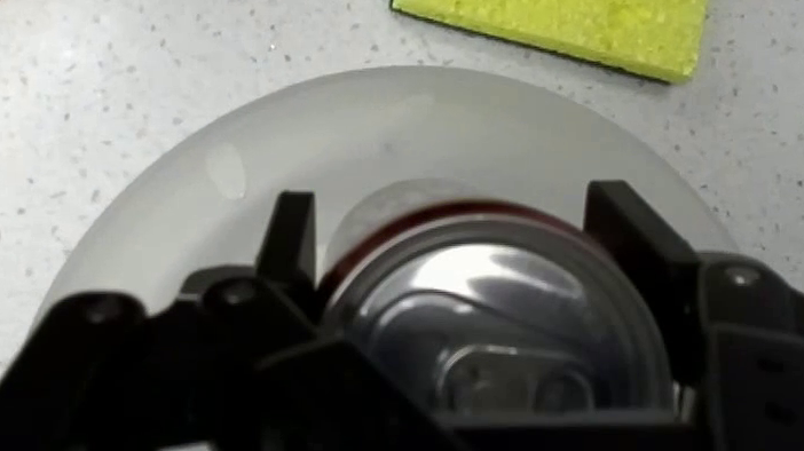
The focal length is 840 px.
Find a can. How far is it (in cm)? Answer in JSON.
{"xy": [485, 301], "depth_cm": 13.4}
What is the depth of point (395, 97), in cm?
23.5
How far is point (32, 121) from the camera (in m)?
0.279
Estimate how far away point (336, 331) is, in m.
0.133
